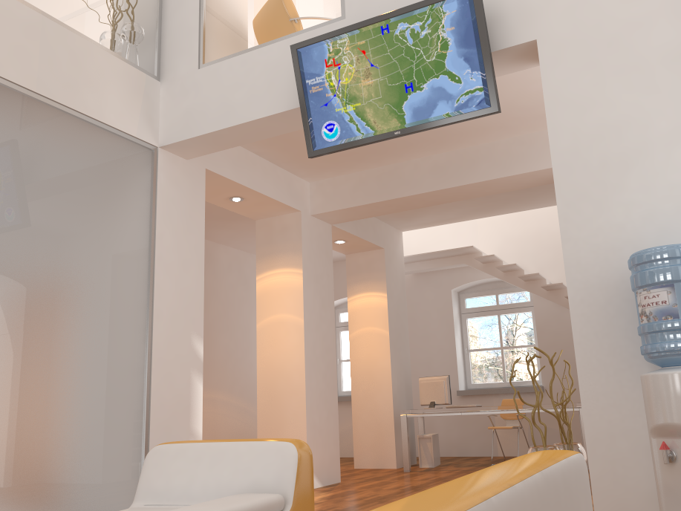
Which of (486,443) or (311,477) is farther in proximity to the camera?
(486,443)

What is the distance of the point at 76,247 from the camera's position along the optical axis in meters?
4.68

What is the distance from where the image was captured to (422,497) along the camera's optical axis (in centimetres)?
95

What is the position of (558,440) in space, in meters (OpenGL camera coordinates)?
(3.18, -2.70, -9.61)

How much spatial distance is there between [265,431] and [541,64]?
4849 millimetres

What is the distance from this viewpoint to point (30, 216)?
14.4 feet

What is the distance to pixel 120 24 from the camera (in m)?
5.38

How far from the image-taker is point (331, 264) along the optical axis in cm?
794

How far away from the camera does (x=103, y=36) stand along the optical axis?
5.20 metres

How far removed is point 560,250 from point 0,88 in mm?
8098

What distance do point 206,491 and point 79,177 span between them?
2.63 m

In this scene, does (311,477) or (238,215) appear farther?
(238,215)

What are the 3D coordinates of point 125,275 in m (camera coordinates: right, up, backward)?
(-1.64, -0.16, -5.05)

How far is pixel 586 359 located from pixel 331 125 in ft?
7.46

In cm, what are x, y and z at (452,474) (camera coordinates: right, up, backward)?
(131, -256, -773)

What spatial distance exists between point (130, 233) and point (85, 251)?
18.6 inches

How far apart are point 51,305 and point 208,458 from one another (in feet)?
5.99

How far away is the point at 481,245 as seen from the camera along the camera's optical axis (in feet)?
35.1

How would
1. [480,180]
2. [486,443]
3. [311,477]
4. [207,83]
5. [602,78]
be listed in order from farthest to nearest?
[486,443] > [480,180] > [207,83] > [602,78] > [311,477]

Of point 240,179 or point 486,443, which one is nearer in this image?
point 240,179

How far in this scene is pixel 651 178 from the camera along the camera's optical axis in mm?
3618

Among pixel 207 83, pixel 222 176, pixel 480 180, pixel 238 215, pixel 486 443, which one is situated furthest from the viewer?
pixel 486 443

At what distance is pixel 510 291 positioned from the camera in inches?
420
